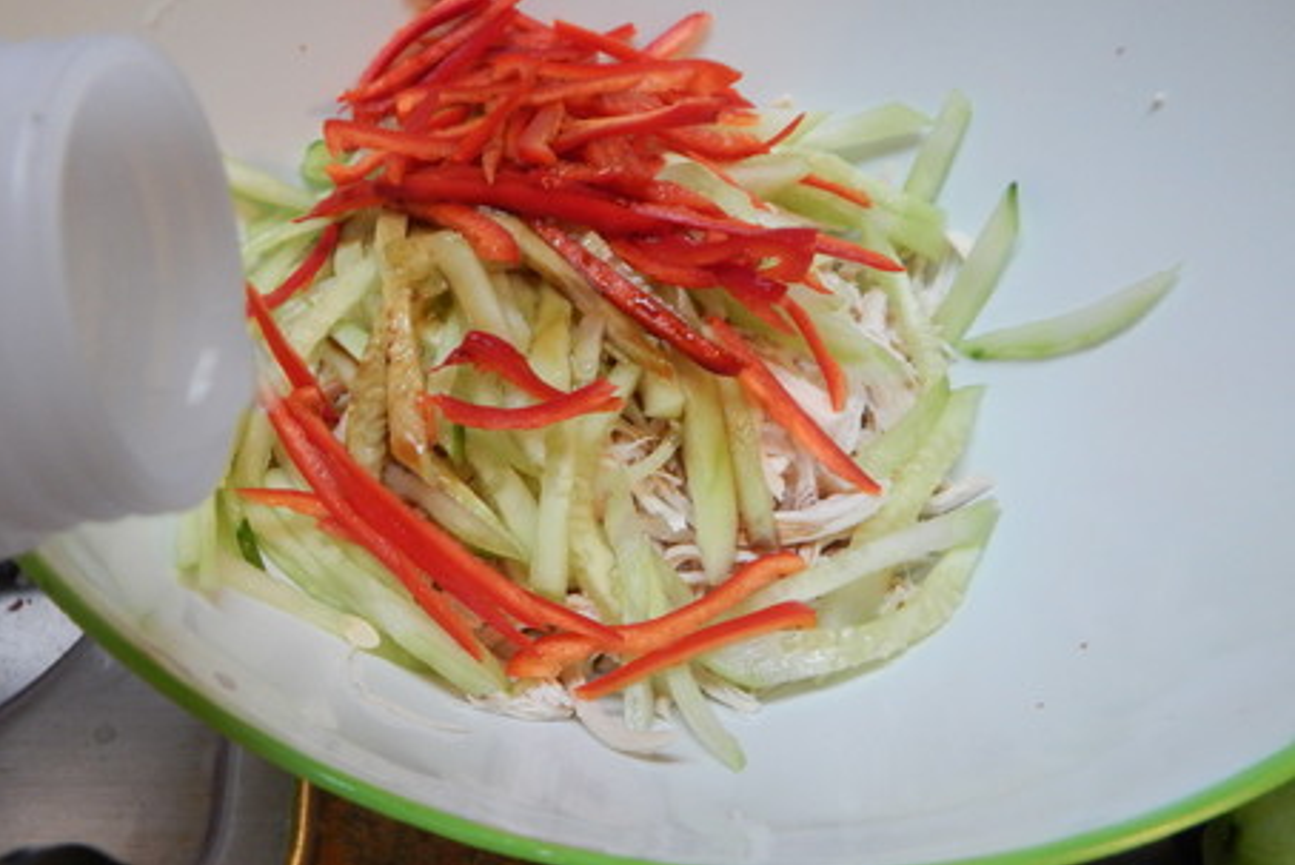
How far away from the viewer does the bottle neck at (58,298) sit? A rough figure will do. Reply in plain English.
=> It's about 14 cm away.
